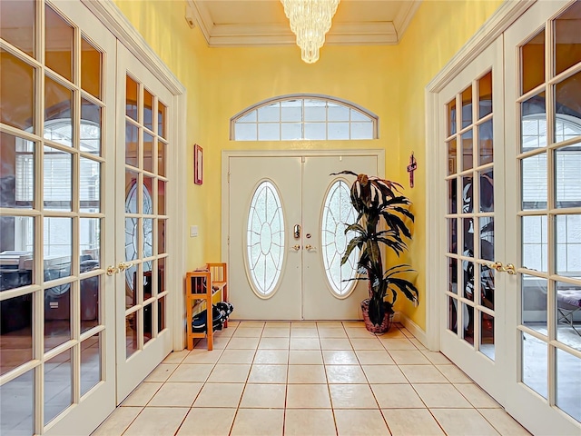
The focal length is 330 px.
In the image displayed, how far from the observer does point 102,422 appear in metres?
1.83

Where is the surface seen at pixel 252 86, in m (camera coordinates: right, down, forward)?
(-0.43, -1.50, 3.79)

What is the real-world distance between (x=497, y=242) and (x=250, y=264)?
2500 millimetres

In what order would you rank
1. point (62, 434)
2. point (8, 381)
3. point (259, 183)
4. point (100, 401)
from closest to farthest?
point (8, 381)
point (62, 434)
point (100, 401)
point (259, 183)

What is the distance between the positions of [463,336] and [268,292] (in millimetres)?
2019

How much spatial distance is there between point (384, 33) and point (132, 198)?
3.17 m

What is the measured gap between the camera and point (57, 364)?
1539mm

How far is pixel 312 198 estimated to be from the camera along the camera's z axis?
3768mm

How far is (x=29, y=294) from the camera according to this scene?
4.48ft

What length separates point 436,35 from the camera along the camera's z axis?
9.05ft

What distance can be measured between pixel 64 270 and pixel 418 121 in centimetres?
303

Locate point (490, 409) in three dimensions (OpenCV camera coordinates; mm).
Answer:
(1187, 1133, 1971)

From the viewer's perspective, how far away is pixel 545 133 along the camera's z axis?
1.68m

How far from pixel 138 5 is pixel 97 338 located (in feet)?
6.81

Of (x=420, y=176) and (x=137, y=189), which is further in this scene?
(x=420, y=176)

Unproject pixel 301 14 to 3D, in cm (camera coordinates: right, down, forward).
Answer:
(8, -142, 232)

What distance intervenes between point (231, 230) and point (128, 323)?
1746 millimetres

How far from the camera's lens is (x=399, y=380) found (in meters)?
2.35

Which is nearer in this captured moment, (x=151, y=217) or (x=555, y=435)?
(x=555, y=435)

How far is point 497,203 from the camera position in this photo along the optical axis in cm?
202

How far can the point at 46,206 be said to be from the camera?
147 centimetres

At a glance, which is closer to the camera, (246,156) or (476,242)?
(476,242)

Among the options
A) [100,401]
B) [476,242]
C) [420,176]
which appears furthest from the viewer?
[420,176]
